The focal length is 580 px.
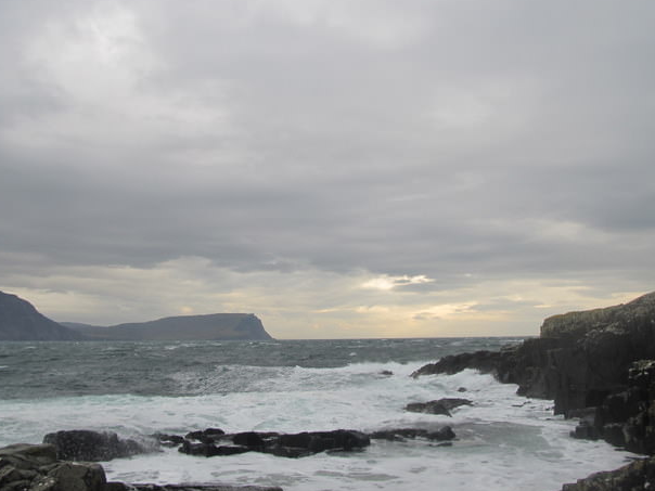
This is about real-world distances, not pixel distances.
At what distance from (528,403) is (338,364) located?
3032cm

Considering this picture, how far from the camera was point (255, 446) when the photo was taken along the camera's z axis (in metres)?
14.5

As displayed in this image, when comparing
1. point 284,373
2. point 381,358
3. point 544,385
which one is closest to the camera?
point 544,385

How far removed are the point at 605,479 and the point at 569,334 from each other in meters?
21.6

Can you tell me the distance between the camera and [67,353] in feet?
224

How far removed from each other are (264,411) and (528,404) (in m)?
10.5

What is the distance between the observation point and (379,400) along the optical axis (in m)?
25.3

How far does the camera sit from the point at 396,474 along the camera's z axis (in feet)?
38.1

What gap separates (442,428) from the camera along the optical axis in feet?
52.4

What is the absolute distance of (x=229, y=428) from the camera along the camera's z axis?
1816 cm

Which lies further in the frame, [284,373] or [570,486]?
[284,373]

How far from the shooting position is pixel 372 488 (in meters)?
10.5

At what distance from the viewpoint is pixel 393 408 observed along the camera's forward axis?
75.3ft

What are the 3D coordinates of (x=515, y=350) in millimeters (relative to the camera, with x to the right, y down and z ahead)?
(11259, 6332, 34656)

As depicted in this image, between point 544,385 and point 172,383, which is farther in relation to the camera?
point 172,383

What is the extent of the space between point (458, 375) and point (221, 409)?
17448 mm

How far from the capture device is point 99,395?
26.0 meters

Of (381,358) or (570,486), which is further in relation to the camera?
(381,358)

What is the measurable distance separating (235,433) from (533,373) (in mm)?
16586

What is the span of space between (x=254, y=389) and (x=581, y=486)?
24184 mm

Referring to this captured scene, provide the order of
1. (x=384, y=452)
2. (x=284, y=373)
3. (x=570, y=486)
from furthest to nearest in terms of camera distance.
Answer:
1. (x=284, y=373)
2. (x=384, y=452)
3. (x=570, y=486)

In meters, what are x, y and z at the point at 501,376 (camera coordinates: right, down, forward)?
(9.57, 7.25, 31.82)

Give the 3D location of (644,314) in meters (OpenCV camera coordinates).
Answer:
(11.34, 2.50, 20.79)
